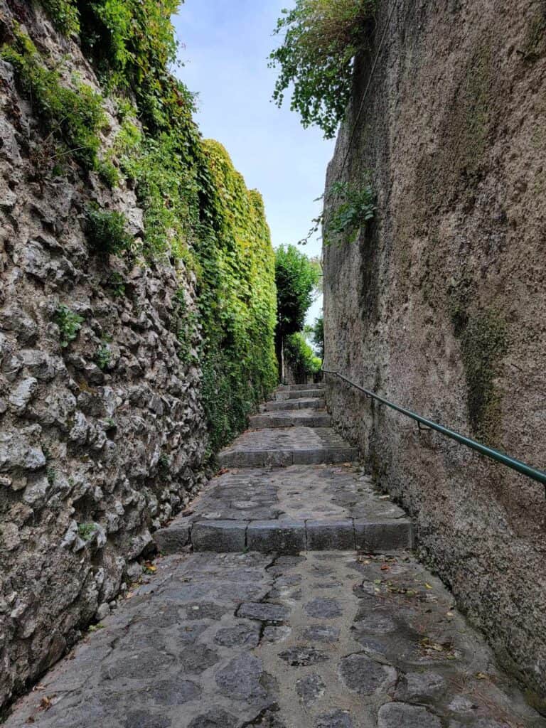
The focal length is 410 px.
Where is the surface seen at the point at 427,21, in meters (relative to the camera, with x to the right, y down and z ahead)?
(0.87, -1.93, 2.30)

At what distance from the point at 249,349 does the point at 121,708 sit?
506 cm

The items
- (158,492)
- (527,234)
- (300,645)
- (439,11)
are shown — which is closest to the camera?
(527,234)

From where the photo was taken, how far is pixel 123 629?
6.40 ft

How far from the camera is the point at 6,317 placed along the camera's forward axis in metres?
1.69

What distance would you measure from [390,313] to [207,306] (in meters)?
2.04

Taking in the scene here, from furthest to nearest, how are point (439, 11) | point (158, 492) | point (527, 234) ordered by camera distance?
point (158, 492)
point (439, 11)
point (527, 234)

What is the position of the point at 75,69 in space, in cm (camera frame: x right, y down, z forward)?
(-122, -181, 251)

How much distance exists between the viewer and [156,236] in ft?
10.5

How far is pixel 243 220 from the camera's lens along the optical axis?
6.32 meters

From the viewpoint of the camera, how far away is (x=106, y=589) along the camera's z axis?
212 cm

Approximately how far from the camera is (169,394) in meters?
3.25

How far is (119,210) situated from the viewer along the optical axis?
9.08 ft

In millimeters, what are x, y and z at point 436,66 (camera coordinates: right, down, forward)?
(877, -1600, 2195)

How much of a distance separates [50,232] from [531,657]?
107 inches

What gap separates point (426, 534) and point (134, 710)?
1.71 m

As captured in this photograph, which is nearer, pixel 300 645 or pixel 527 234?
pixel 527 234

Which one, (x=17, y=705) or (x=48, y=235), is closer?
(x=17, y=705)

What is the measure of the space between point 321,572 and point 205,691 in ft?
3.47

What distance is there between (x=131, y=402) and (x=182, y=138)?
9.23 ft

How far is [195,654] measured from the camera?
174cm

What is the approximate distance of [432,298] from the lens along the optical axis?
2.25 meters
